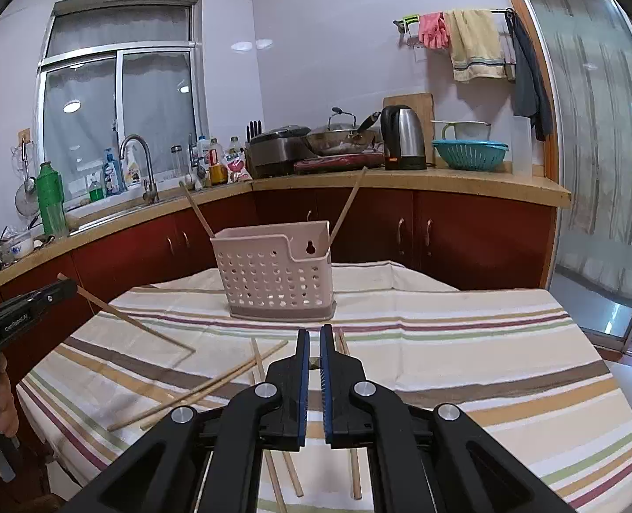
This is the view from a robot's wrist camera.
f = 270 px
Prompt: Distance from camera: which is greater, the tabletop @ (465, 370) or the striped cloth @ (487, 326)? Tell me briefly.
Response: The striped cloth.

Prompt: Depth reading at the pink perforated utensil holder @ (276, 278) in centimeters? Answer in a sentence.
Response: I'd say 40.2 centimetres.

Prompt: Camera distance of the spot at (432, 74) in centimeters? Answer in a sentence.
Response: It's roughly 93.4 centimetres from the lens.

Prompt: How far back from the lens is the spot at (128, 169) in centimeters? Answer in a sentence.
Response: It's roughly 117.6 centimetres from the lens.

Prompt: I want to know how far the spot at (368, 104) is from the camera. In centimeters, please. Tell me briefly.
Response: Depth: 121.2 centimetres.

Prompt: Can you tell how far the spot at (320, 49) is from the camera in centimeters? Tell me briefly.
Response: About 124.4 centimetres from the camera.

